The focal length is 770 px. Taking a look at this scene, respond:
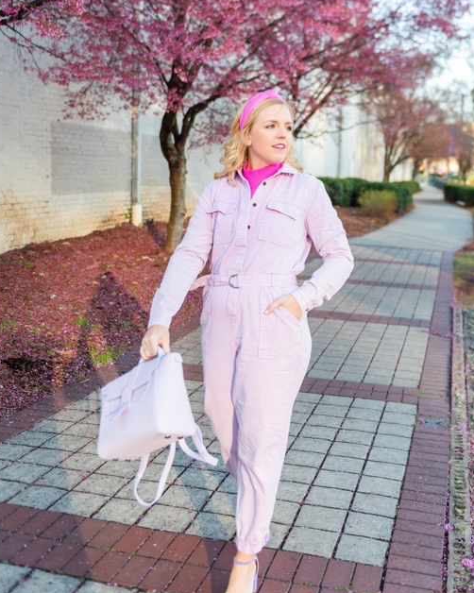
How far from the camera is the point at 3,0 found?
740 centimetres

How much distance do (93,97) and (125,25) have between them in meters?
2.82

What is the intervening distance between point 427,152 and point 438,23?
40.4m

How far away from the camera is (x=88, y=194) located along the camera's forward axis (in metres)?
13.2

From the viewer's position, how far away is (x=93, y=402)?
566 cm

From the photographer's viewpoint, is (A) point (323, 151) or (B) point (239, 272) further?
(A) point (323, 151)

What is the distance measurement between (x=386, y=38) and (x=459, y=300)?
6.94m

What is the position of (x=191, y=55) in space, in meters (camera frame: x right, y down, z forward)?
(-0.58, -3.08, 9.82)

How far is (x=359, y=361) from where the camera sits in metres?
7.22

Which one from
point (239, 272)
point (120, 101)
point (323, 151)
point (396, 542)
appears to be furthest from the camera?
point (323, 151)

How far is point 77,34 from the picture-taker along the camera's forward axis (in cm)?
1121

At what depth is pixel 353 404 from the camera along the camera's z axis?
5.83 meters

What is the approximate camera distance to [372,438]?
5.06 m

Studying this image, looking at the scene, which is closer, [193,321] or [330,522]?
[330,522]

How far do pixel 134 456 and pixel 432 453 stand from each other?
8.58ft

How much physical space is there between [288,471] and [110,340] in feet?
11.5

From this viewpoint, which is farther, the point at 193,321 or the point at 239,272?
the point at 193,321

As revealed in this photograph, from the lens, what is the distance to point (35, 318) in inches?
308

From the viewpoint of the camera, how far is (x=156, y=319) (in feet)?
9.56

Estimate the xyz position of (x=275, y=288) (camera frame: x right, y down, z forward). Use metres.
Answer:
(0.14, -0.03, 2.88)

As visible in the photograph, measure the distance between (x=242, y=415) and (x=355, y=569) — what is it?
101 cm

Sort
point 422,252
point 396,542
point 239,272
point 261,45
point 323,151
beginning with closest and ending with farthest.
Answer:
point 239,272, point 396,542, point 261,45, point 422,252, point 323,151

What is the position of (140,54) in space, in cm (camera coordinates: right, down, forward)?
(-133, -332, 1057)
